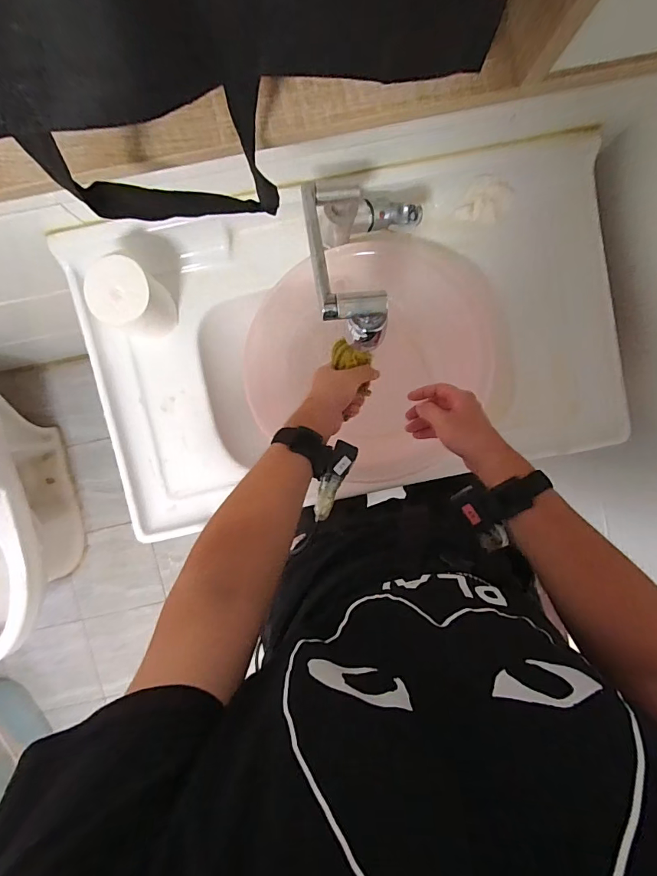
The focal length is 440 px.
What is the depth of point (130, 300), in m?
0.583
